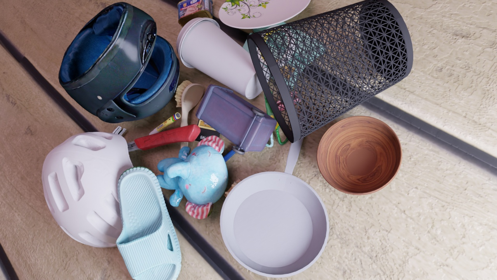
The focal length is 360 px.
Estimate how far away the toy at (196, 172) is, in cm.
76.8
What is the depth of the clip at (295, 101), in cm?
79.7
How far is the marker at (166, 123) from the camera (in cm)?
88.4
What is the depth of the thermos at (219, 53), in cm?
85.0
